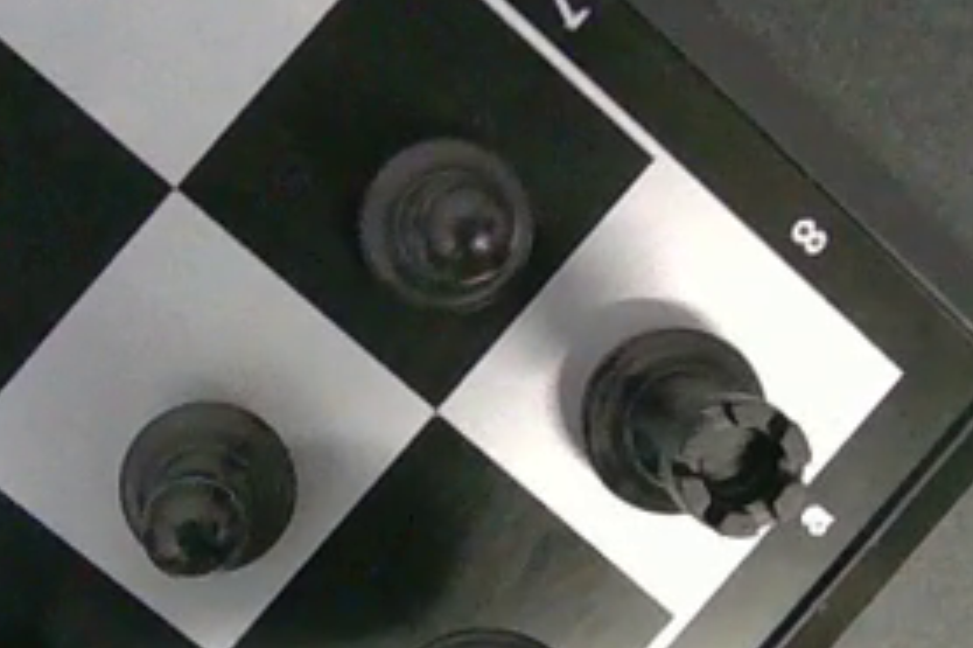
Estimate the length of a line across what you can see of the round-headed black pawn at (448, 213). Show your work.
True size ≈ 1.5 cm
Endpoints: (448, 141), (448, 309)
Size in pixels = 309 - 141 = 168 px
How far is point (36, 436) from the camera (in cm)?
12.5
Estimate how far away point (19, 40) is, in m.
0.12
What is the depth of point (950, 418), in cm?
13.7
